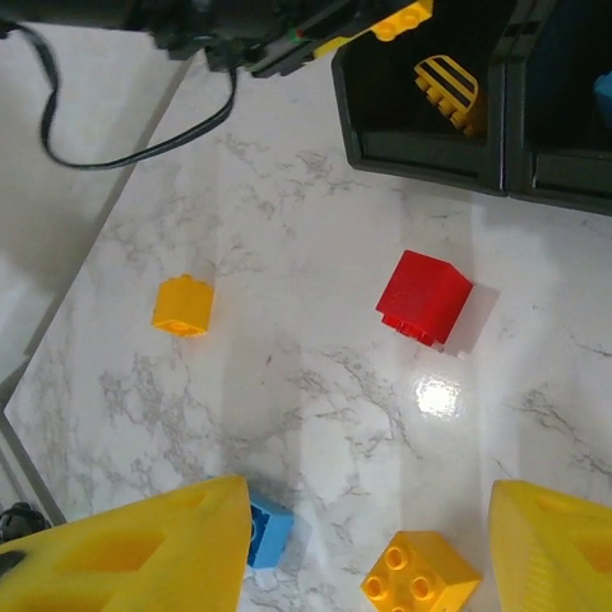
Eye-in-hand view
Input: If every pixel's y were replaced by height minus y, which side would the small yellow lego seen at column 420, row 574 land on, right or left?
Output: Right
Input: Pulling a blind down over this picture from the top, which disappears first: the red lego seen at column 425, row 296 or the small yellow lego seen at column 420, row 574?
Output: The red lego
